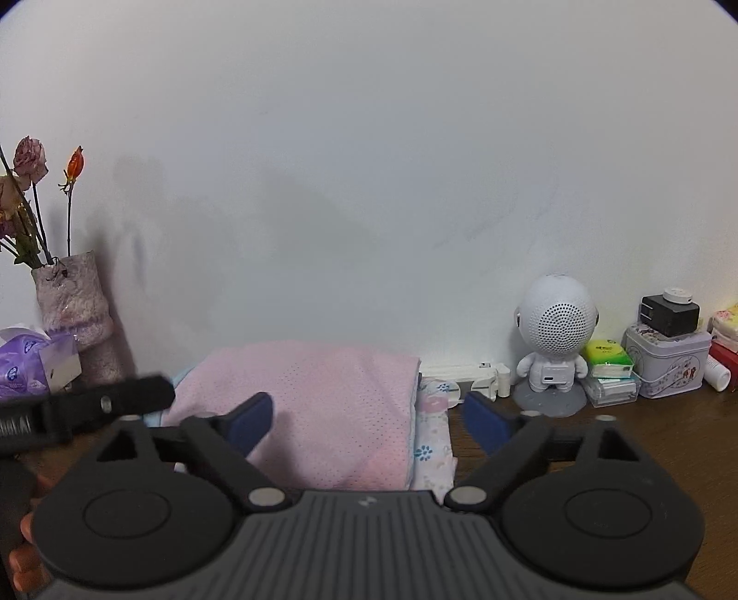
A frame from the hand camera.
From the camera, how far is the vase? Answer: Measured from the camera, the vase is 38.4 cm away.
